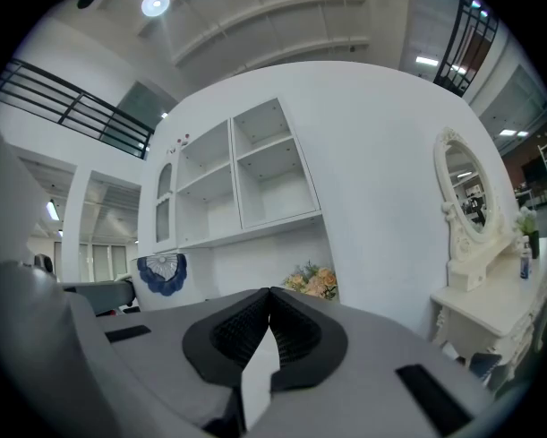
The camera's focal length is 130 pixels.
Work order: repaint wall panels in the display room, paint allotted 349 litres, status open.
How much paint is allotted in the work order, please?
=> 349 litres
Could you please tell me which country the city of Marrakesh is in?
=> Marrakesh is in Morocco.
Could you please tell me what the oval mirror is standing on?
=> The oval mirror is on top of the white dressing table.
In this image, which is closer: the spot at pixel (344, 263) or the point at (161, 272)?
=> the point at (161, 272)
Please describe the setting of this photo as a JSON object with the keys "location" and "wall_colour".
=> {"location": "indoors", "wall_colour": "white"}
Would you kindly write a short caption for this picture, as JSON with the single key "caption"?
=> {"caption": "A wide-angle view past a gripper towards white shelves and an ornate mirror"}
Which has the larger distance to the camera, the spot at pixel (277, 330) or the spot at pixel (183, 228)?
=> the spot at pixel (183, 228)
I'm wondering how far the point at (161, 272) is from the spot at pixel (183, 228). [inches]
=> 26.5 inches
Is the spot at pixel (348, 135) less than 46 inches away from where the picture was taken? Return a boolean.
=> true
